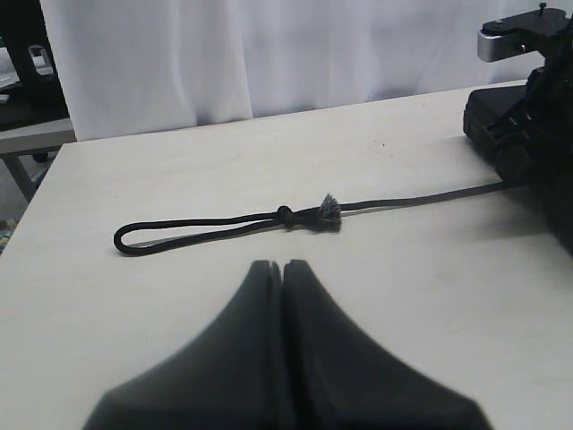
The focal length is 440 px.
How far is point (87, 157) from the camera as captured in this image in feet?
2.048

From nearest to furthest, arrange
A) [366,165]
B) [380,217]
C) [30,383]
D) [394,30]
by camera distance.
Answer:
1. [30,383]
2. [380,217]
3. [366,165]
4. [394,30]

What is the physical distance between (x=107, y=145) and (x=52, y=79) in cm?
21.8

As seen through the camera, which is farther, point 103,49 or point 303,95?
point 303,95

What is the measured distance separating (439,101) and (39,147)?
0.618 meters

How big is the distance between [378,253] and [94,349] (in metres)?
0.248

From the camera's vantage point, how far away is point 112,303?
380mm

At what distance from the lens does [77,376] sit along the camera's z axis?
32.0 centimetres

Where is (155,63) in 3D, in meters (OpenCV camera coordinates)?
(-0.183, -0.186, 0.624)

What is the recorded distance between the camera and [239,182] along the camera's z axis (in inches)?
20.97

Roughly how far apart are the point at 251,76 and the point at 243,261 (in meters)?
0.350

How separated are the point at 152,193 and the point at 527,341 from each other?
1.333 feet

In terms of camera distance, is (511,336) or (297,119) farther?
(297,119)

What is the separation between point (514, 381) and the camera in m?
0.289

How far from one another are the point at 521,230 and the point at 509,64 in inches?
17.43

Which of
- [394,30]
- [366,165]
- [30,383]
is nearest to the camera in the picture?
[30,383]

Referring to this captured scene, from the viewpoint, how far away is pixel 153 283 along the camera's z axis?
1.299 ft

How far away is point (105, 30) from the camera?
1.936 feet

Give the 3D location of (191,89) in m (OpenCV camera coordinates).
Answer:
(-0.139, -0.157, 0.656)

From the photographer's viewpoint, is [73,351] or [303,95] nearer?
[73,351]

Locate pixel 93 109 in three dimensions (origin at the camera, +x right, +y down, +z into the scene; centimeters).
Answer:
(-27.8, -12.4, 64.5)

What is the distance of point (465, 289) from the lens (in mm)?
359

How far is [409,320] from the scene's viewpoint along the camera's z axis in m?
0.338
